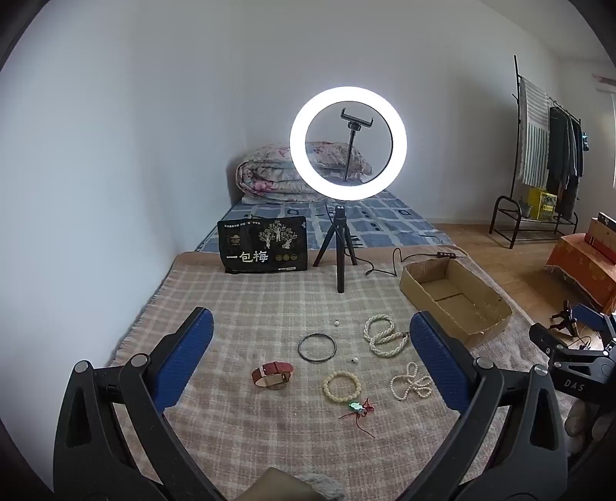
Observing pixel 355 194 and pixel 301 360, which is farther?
pixel 355 194

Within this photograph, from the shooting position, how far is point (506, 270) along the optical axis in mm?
1152

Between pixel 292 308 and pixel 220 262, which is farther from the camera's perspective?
pixel 220 262

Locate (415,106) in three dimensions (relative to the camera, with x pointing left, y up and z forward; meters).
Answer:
(-0.816, 1.052, 1.467)

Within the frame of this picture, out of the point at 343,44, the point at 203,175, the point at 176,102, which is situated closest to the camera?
the point at 176,102

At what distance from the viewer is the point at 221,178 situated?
1.09 m

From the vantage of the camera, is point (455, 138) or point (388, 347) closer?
point (388, 347)

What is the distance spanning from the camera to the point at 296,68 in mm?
1344

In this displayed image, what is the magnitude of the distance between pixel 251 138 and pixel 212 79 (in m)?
0.77

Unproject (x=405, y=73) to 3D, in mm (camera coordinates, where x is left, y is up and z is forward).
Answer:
(-723, 1282, 1348)

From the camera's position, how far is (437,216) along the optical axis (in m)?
1.86

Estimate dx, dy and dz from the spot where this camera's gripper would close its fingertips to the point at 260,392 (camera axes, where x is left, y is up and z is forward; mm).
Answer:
(75, -194, 178)

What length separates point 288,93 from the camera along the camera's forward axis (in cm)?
143.4

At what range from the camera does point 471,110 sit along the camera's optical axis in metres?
1.43

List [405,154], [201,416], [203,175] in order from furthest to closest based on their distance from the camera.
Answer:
[203,175]
[405,154]
[201,416]

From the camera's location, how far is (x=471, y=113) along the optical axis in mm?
1447

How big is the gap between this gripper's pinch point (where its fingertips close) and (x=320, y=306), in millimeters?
387

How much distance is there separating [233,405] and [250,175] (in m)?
1.10

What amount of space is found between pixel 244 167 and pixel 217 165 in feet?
0.56

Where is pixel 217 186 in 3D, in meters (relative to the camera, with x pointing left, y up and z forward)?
(0.431, 0.267, 1.029)

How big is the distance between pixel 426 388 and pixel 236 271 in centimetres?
52.6

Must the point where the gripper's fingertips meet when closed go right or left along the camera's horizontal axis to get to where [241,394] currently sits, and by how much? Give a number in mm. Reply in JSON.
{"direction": "left", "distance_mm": 104}

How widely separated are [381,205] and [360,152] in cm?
58.7

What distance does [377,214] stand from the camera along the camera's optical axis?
112.0 centimetres

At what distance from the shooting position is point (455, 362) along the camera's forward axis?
65 millimetres

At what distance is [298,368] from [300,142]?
42.8 centimetres

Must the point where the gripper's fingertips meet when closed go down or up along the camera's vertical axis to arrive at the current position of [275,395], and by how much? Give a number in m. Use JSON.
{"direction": "down", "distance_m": 0.196}
